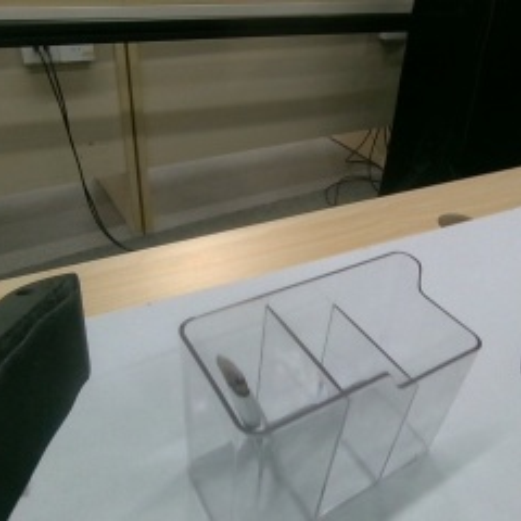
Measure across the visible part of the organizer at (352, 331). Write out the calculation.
True size ≈ 14.1 cm
Edge pixels: (187, 439), (478, 344)
Size in pixels = √((478 - 187)² + (439 - 344)²) = 306 px
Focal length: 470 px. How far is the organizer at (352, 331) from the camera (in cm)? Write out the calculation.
Depth = focal length · true size / size in pixels = 470 · 14.1 / 306 = 21.7 cm
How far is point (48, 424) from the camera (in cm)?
7.7
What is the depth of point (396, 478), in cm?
25.1
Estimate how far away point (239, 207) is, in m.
1.822
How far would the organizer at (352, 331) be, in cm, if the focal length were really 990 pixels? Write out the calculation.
Depth = focal length · true size / size in pixels = 990 · 14.1 / 306 = 45.6 cm
